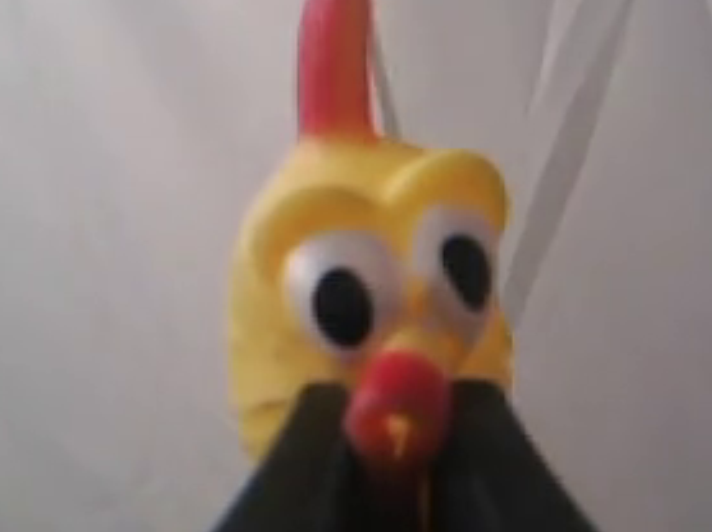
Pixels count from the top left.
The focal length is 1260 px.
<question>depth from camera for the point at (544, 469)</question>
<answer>10.0 centimetres</answer>
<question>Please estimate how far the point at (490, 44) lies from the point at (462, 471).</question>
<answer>35.9 centimetres</answer>
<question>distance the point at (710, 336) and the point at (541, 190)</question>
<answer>7.7 centimetres</answer>
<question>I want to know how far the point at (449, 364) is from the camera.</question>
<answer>11.5 centimetres</answer>
